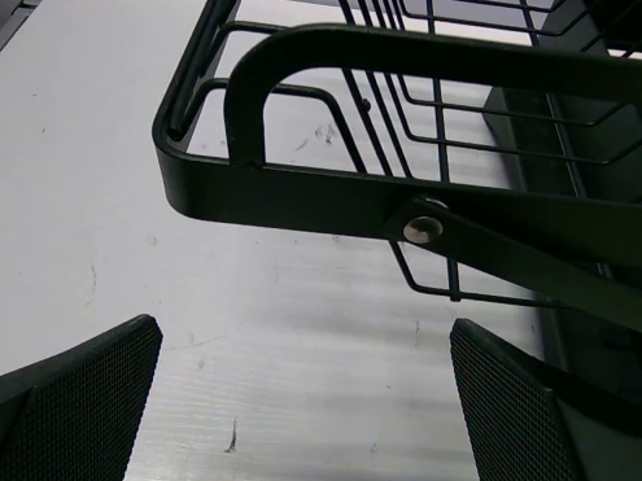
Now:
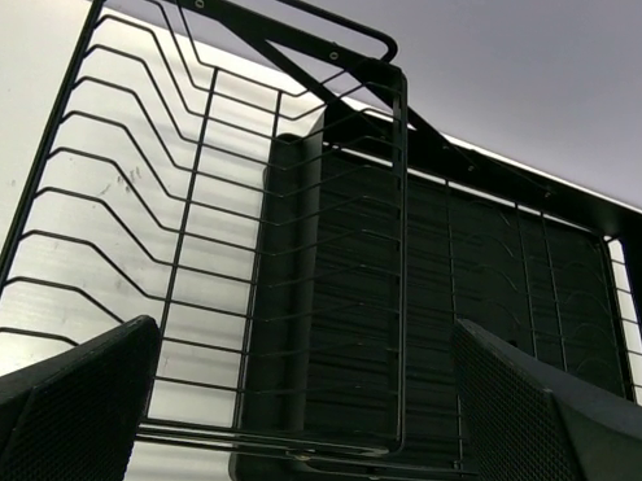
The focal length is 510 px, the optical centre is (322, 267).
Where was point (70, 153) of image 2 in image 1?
hidden
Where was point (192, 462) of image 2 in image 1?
hidden
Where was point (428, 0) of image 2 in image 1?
out of view
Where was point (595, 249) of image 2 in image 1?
out of view
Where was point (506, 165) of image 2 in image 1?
out of view
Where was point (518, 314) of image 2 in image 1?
out of view
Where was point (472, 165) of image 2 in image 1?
out of view
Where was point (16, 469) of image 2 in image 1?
on the gripper
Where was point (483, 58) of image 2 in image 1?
out of view
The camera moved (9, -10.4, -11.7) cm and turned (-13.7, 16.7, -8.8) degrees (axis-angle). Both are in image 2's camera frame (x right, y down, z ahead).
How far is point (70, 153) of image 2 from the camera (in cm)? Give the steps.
Match in image 1: hidden, so can't triangulate
Depth: about 41.1 cm
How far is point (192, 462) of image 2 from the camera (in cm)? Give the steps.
Match in image 1: hidden, so can't triangulate
Depth: about 37.1 cm
